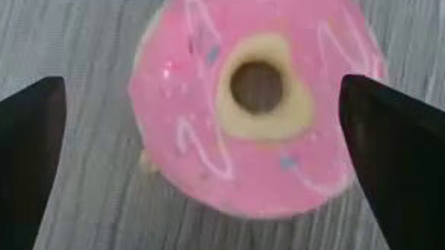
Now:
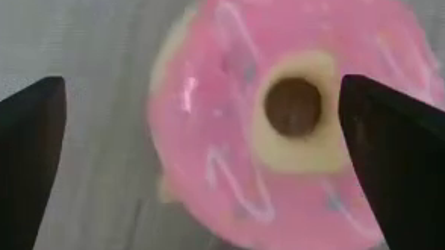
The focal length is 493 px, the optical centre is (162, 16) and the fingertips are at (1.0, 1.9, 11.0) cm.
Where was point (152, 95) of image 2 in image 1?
[133, 77]
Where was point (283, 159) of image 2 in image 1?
[244, 128]
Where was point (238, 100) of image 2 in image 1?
[203, 78]
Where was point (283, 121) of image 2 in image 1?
[251, 99]
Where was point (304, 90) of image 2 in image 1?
[269, 72]
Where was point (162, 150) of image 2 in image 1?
[142, 125]
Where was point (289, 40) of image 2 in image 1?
[248, 26]
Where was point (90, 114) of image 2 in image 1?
[83, 98]
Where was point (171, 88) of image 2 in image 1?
[148, 70]
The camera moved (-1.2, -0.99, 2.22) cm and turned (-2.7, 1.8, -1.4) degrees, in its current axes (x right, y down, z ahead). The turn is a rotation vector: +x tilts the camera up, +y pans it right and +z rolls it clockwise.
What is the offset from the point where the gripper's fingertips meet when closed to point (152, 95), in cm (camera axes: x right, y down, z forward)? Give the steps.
In image 1: (133, 77)
Lens distortion: small
With the camera's turn undone = (133, 77) rotated by (2.7, -1.8, 1.4) degrees = (116, 53)
Parallax in y = 53 - 95 = -42 px
Pixels from centre = 53 - 16 = 37 px
Depth = (focal length * move down - pixels from centre * move ahead) / parallax = (493 * (-0.99) - 37 * 2.22) / (-42) = (-488.07 - 82.14) / (-42) = -570.21 / (-42) = 13.6 cm
Right of the camera = (x - centre x) * depth / focal length = (152 - 162) * 13.6 / 493 = -0.3 cm
Down from the camera = (y - centre y) * depth / focal length = (95 - 16) * 13.6 / 493 = 2.2 cm
From the fingertips = (right, down, depth) - fingertips = (-0.3, 2.2, 13.6) - (1.0, 1.9, 11.0) = (-1.3, 0.3, 2.6) cm
Between the fingers? no
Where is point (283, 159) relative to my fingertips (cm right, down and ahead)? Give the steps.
In image 1: (244, 128)
Lens distortion: small
With the camera's turn undone = (244, 128) rotated by (2.7, -1.8, 1.4) degrees = (225, 105)
Parallax in x = 225 - 283 = -58 px
Pixels from centre = 225 - 162 = 63 px
Depth = (focal length * move right - pixels from centre * move ahead) / parallax = (493 * (-1.2) - 63 * 2.22) / (-58) = (-591.6 - 139.86) / (-58) = -731.46 / (-58) = 12.6 cm
Right of the camera = (x - centre x) * depth / focal length = (283 - 162) * 12.6 / 493 = 3.1 cm
Down from the camera = (y - centre y) * depth / focal length = (159 - 16) * 12.6 / 493 = 3.7 cm
From the fingertips = (right, down, depth) - fingertips = (3.1, 3.7, 12.6) - (1.0, 1.9, 11.0) = (2.1, 1.8, 1.6) cm
Between the fingers? no
